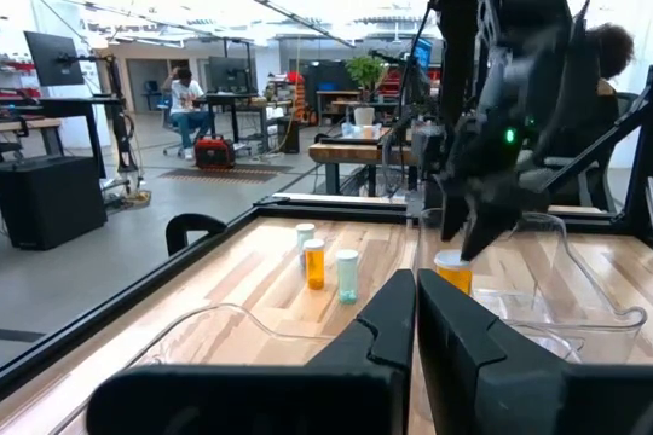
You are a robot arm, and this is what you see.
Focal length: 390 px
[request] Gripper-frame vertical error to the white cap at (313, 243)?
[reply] 0.145 m down.
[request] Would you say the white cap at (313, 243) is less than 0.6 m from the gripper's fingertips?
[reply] Yes.
